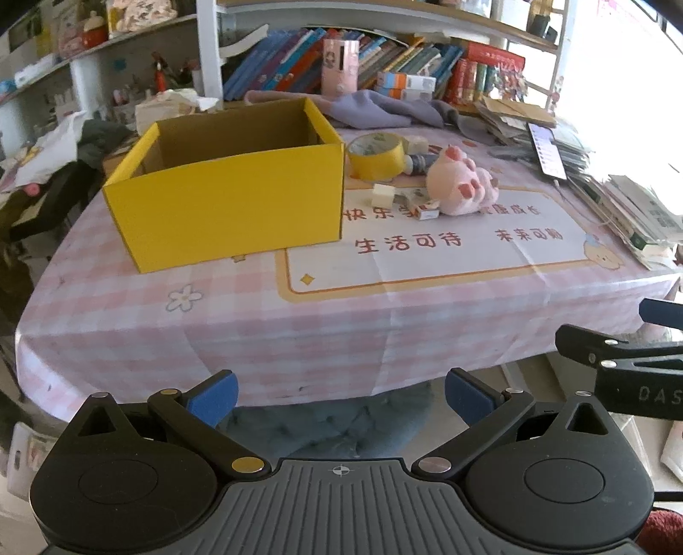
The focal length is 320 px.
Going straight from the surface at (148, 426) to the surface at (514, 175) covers 66.0 cm.
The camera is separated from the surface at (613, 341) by 11.0 cm.
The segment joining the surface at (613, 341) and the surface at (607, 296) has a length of 36.1 cm.
